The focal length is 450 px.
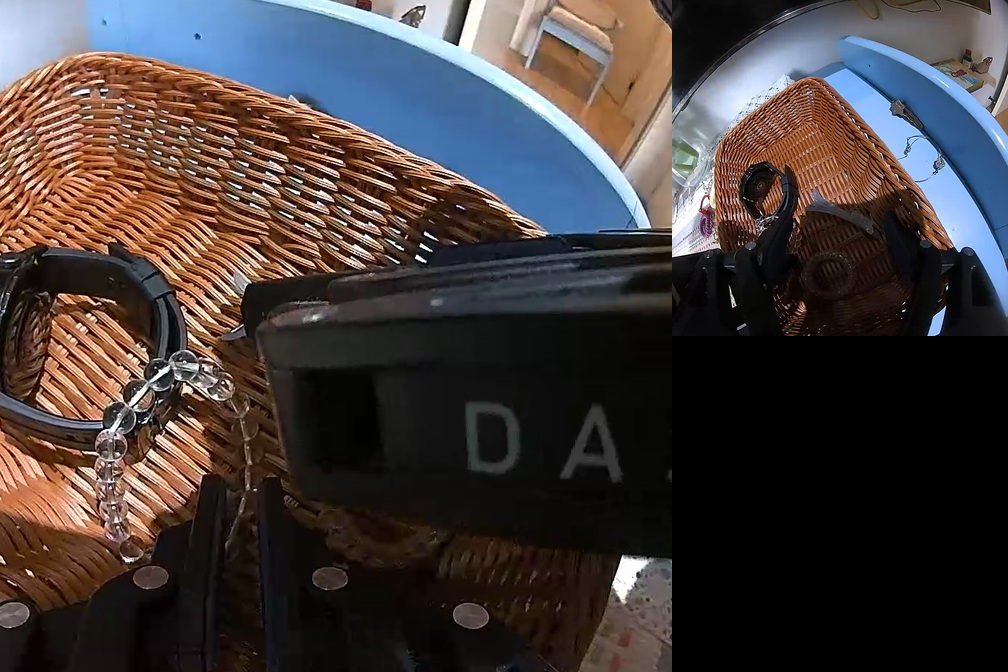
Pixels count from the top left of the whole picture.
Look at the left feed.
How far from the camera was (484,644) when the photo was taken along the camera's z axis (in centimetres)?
5.8

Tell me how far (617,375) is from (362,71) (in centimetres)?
23.8

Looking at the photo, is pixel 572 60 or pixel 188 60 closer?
pixel 188 60

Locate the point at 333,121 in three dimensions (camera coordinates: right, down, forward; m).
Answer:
(0.002, -0.082, 0.159)

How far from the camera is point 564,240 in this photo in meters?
0.122

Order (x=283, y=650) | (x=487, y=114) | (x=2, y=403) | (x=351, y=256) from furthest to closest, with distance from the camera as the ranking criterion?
(x=487, y=114)
(x=351, y=256)
(x=2, y=403)
(x=283, y=650)

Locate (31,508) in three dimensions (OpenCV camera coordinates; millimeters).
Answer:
(-85, 49, 100)

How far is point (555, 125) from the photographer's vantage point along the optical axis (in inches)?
7.43

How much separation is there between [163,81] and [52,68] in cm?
6.2

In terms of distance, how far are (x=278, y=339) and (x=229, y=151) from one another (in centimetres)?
15.2

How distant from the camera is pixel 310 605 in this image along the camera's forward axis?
7.1 centimetres

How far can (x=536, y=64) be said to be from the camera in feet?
7.715

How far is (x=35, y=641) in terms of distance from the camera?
0.158 feet

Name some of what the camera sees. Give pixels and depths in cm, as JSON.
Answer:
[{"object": "watch", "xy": [67, 338], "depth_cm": 14.2}]

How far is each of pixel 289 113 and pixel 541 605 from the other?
180mm

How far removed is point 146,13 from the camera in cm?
23.6

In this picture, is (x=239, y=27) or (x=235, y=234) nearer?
(x=235, y=234)

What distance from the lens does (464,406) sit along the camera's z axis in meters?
0.041
